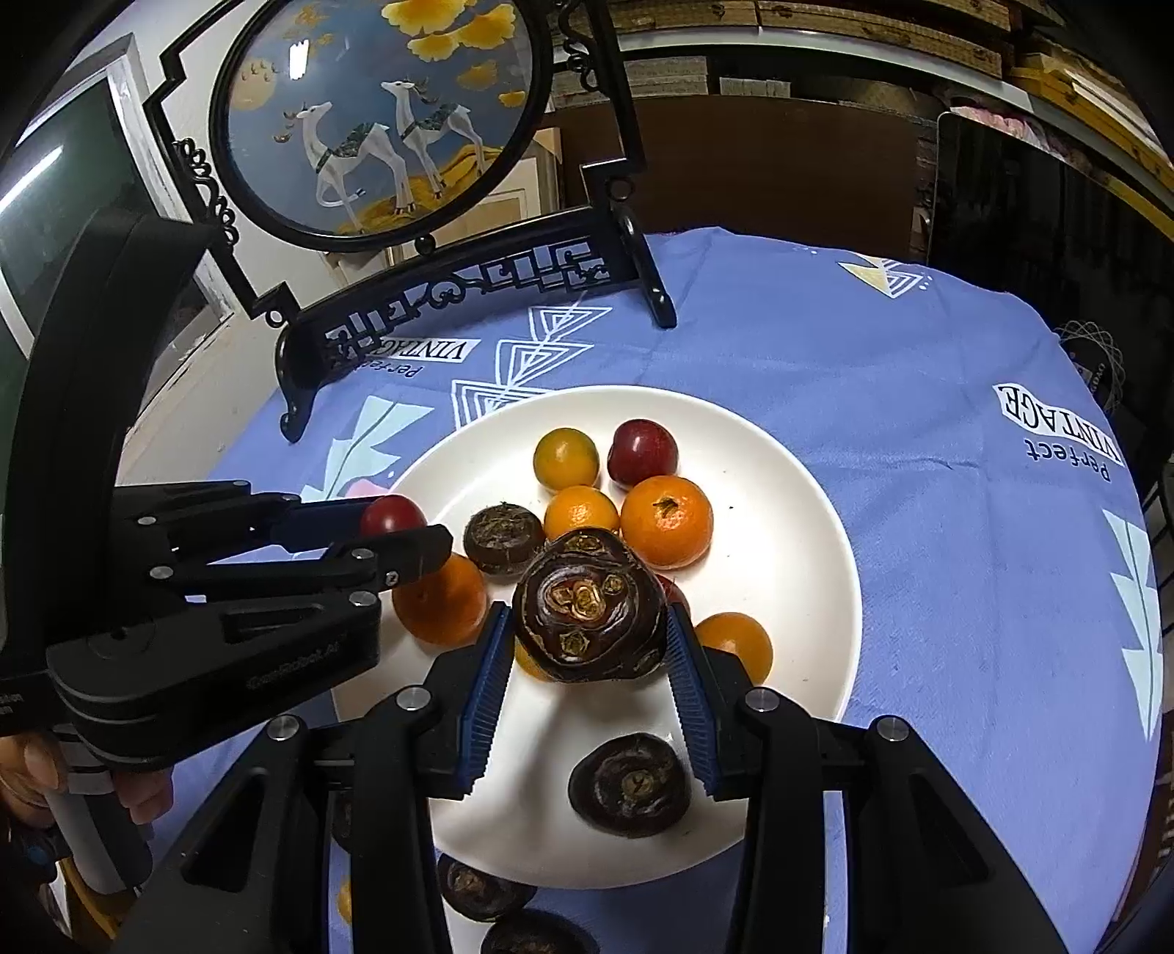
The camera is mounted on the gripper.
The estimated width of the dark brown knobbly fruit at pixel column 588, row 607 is 3.9cm.
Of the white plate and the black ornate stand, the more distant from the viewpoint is the black ornate stand.
